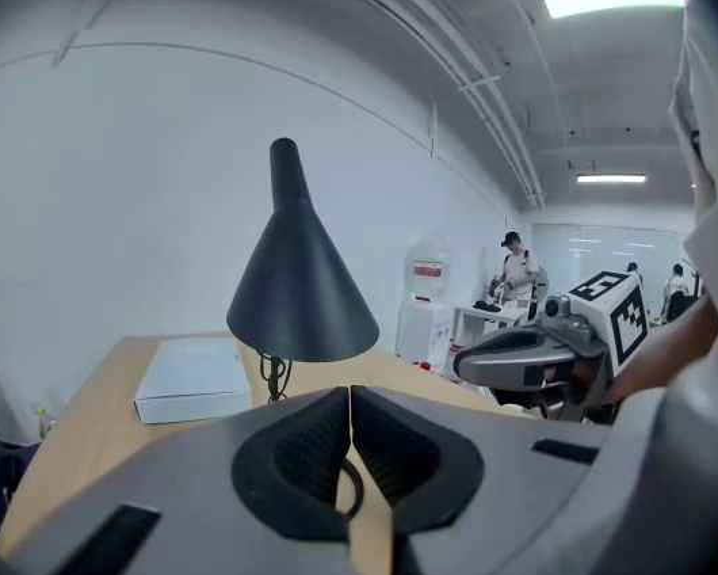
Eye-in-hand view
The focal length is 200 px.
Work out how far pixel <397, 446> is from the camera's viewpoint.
It's roughly 7.0cm from the lens.
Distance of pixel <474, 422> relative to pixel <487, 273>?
Close to 315.2cm.
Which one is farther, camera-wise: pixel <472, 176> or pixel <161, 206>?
pixel <472, 176>
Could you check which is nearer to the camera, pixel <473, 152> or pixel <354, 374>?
That's pixel <354, 374>.
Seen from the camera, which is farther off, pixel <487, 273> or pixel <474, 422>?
I think pixel <487, 273>.
